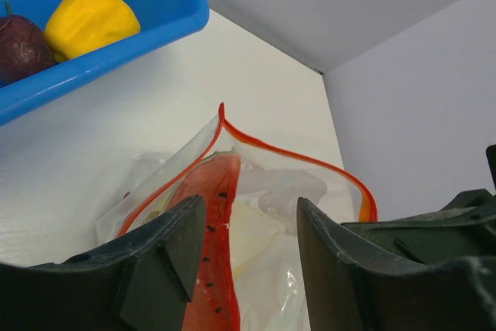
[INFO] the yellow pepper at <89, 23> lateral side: Left
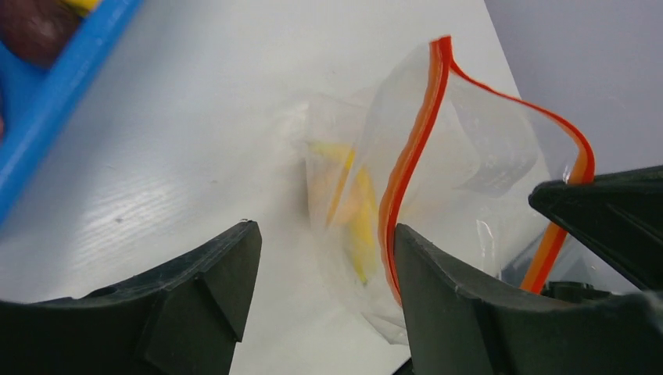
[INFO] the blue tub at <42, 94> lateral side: Left
